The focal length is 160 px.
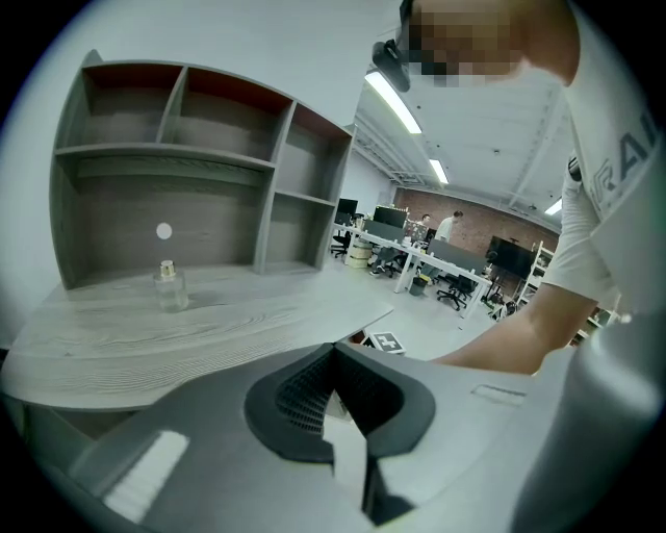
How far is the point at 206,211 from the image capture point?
39.9cm

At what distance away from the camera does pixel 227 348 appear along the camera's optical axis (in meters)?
0.221

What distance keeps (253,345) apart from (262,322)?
64 mm

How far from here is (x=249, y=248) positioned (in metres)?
0.540

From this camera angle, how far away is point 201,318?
10.12 inches

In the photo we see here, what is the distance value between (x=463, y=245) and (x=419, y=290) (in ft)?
9.026

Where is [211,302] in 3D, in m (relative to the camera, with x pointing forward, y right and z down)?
(0.309, -0.278, 0.084)

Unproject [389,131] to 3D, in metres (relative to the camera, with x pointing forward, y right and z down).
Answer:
(2.409, 1.133, -2.624)

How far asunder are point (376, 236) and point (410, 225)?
61.7 centimetres

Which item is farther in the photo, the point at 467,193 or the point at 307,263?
the point at 467,193

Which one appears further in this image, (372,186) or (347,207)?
(372,186)

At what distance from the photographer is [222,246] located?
47.2 centimetres

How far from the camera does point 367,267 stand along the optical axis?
349.8 centimetres

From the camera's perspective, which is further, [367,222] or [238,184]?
[367,222]

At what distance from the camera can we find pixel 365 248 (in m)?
3.158

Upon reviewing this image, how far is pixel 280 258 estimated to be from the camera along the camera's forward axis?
2.113ft

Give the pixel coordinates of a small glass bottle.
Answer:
(170, 287)

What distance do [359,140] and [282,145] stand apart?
3922mm
